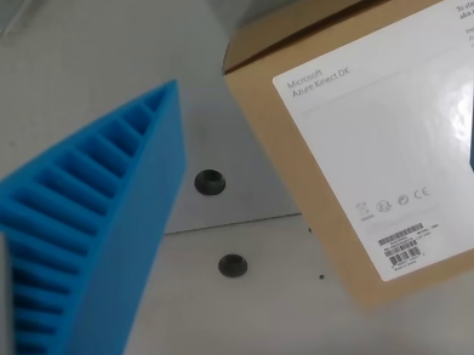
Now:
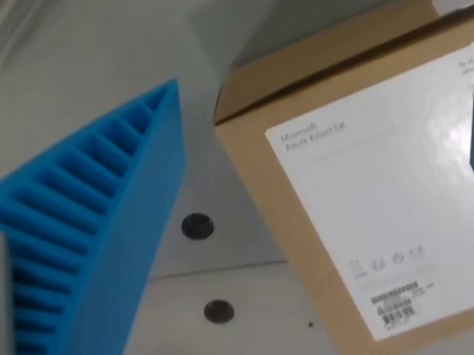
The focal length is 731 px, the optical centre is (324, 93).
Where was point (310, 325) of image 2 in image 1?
[322, 277]
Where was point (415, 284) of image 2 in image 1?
[420, 225]
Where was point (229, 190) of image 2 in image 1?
[240, 147]
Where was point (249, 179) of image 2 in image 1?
[259, 127]
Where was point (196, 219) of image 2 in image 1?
[208, 176]
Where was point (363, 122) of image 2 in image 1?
[366, 69]
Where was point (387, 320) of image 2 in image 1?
[394, 261]
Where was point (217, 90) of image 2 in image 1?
[226, 48]
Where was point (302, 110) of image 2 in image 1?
[308, 58]
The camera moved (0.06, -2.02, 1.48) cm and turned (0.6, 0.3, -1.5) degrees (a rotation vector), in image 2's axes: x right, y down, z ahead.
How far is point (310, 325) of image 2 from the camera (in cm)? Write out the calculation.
Same point in image 1: (322, 277)
Lens distortion: small
Corrected for the turn = (322, 277) rotated by (-0.6, -0.3, 1.5) degrees = (313, 285)
Parallax in y = 285 − 325 = -40 px
Pixels from centre = 285 − 93 = 192 px
Depth = (focal length × move down − pixels from centre × move ahead) / parallax = (731 × (-2.02) − 192 × 1.48) / (-40) = (-1476.62 − 284.16) / (-40) = -1760.78 / (-40) = 44.0 cm
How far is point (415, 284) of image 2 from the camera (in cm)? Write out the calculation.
Same point in image 1: (420, 225)
Lens distortion: small
Corrected for the turn = (420, 225) rotated by (-0.6, -0.3, 1.5) degrees = (413, 235)
Parallax in y = 235 − 284 = -49 px
Pixels from centre = 235 − 93 = 142 px
Depth = (focal length × move down − pixels from centre × move ahead) / parallax = (731 × (-2.02) − 142 × 1.48) / (-49) = (-1476.62 − 210.16) / (-49) = -1686.78 / (-49) = 34.4 cm
